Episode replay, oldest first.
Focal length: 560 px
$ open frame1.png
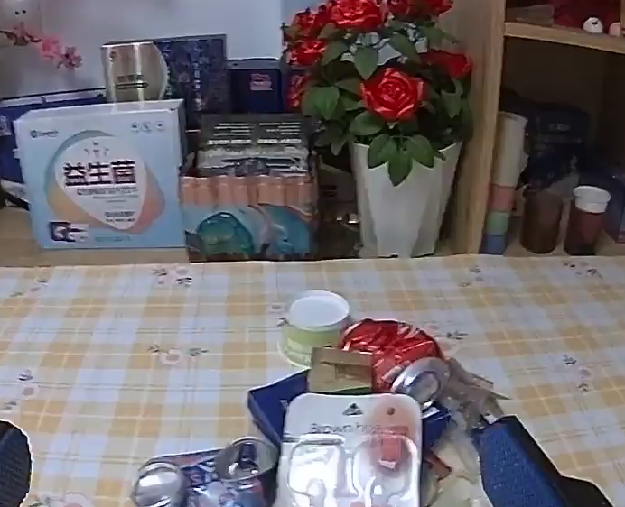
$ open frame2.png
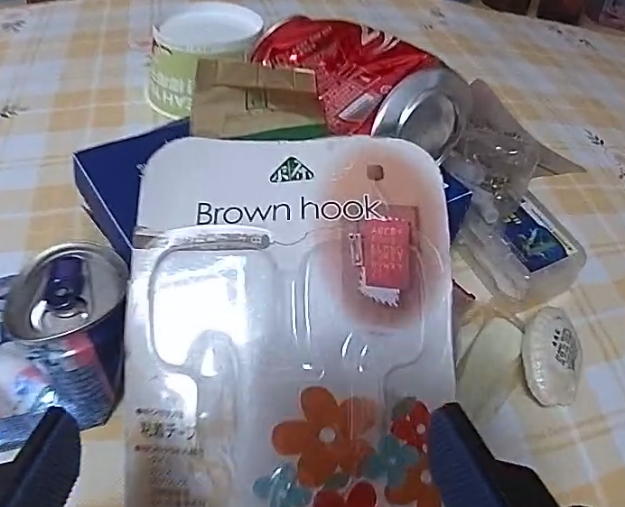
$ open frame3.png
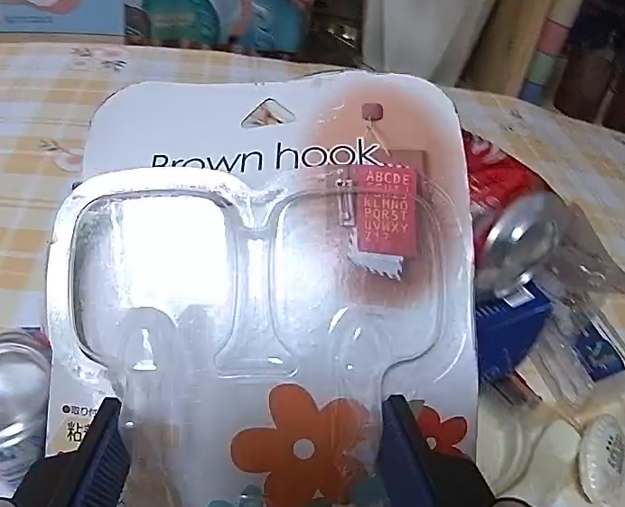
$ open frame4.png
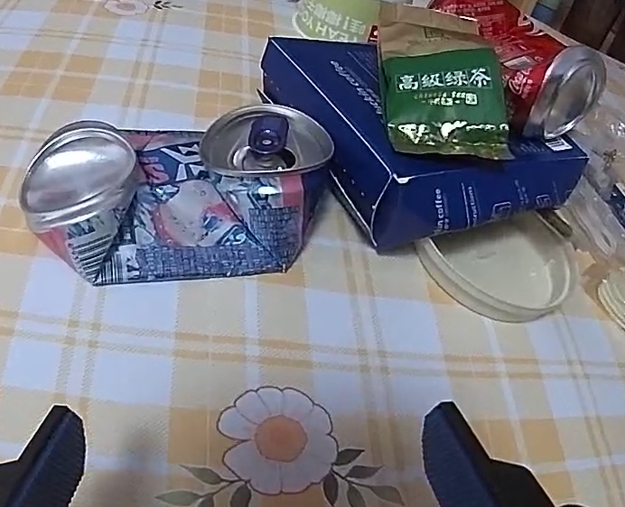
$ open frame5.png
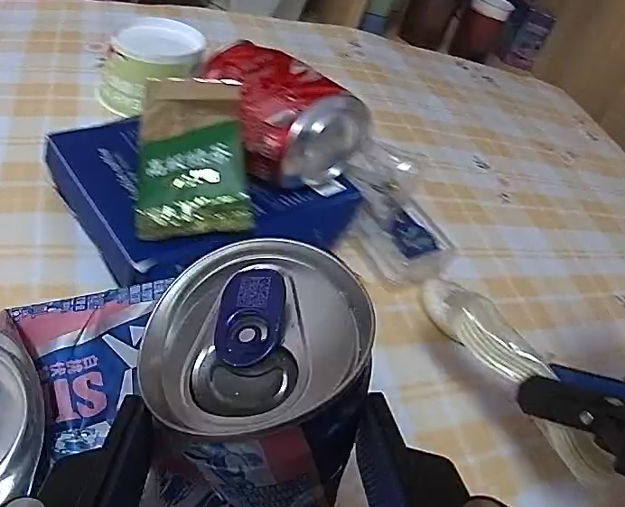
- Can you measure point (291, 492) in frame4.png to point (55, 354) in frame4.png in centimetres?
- Measured point to point, point (291, 492) in frame4.png and point (55, 354) in frame4.png are 9.0 cm apart.
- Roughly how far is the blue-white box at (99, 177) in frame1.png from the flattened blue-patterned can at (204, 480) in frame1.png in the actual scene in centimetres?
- The distance from the blue-white box at (99, 177) in frame1.png to the flattened blue-patterned can at (204, 480) in frame1.png is 56.6 cm.
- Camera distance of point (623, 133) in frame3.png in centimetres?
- Looking through the camera, point (623, 133) in frame3.png is about 64.9 cm away.
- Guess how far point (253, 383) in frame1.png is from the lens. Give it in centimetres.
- From where the picture was taken, point (253, 383) in frame1.png is about 57.5 cm away.
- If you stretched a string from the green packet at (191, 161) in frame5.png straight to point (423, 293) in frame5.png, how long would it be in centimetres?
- The vector from the green packet at (191, 161) in frame5.png to point (423, 293) in frame5.png has a length of 16.9 cm.
